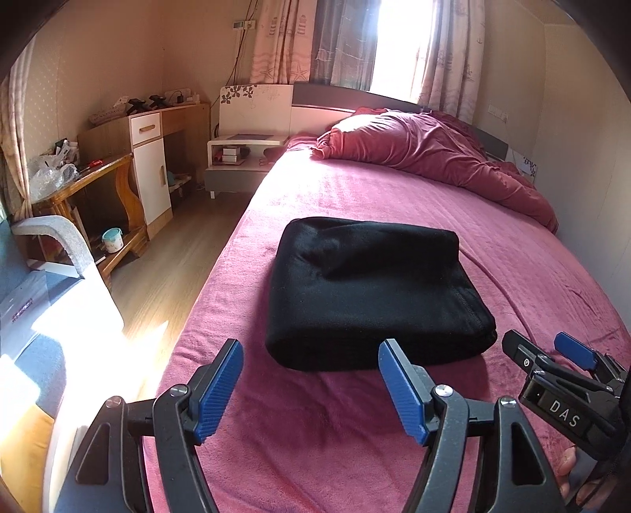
Input: Between the crumpled red duvet @ (434,158) and the pink bed @ (394,197), what's closest to the camera?
Output: the pink bed
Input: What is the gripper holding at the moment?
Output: The gripper isn't holding anything.
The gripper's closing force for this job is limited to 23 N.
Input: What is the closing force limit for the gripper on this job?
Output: The closing force limit is 23 N.
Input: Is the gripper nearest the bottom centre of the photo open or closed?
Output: It is open, with its two fingers spread apart.
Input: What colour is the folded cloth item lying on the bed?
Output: The folded cloth item is black.
Input: Estimate the camera's range to the white cabinet @ (150,170). [centimeters]
Output: approximately 101.5 cm
